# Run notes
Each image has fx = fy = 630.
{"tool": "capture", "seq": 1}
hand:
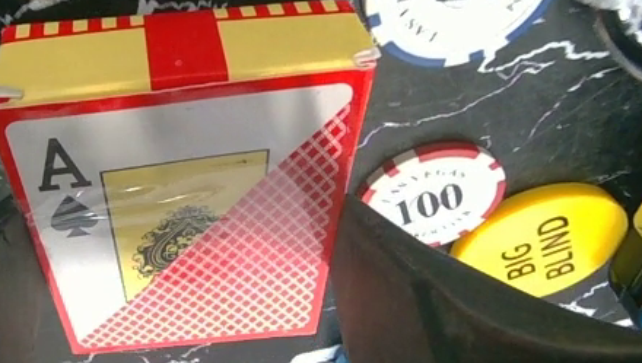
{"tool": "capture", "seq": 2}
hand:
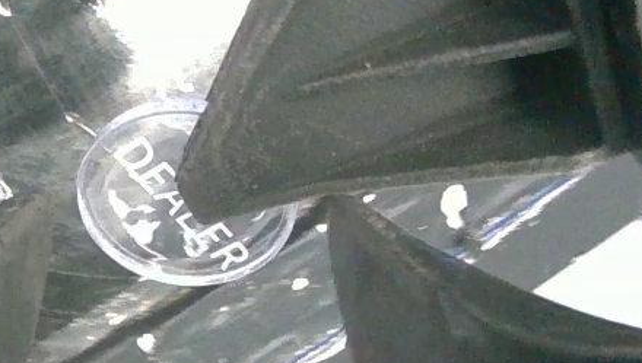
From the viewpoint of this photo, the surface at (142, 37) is 9 in away.
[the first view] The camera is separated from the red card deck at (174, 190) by 5 in.
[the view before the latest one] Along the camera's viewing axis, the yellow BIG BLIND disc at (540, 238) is 8 in out.
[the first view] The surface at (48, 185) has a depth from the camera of 4 in.
